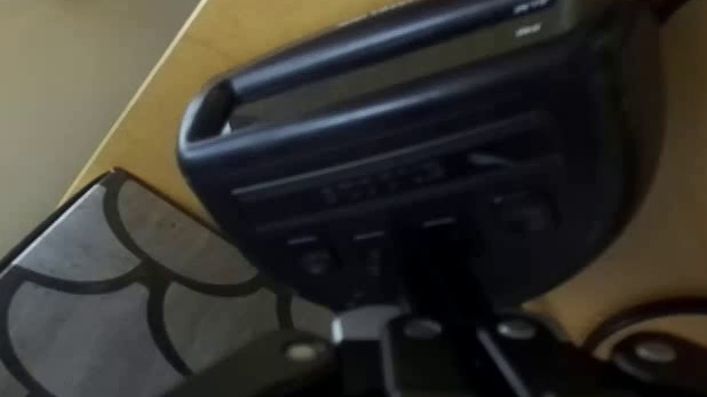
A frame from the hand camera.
Judging by depth only, is the spot at (113, 144) nearer to the viewer than the spot at (499, 271)? Return a boolean. false
Judging by depth only, is the spot at (514, 76) nearer to the viewer than the spot at (12, 120)? Return a boolean. true
The spot at (388, 168) is how far from the camera? In millimeters, please. approx. 156 millimeters
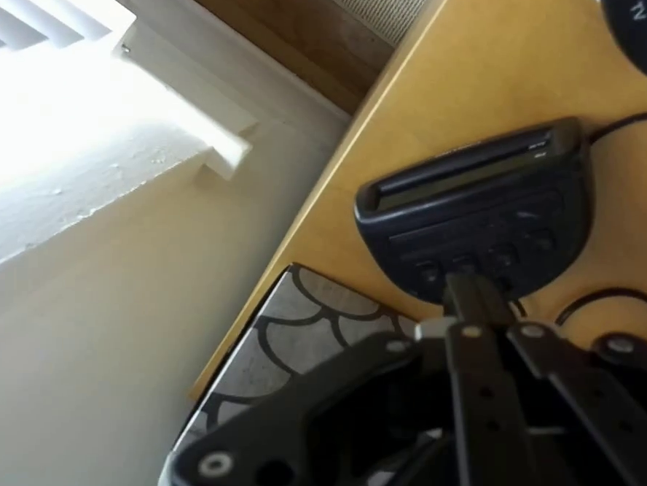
Judging by depth only, is the spot at (540, 64) nearer to the viewer than the spot at (79, 449)? Return a boolean. true
Judging by depth only, is the spot at (406, 278) nearer to the viewer than the spot at (274, 18)? Return a boolean. true
The spot at (68, 417) is how far from the camera? In millimeters, please. approx. 352 millimeters
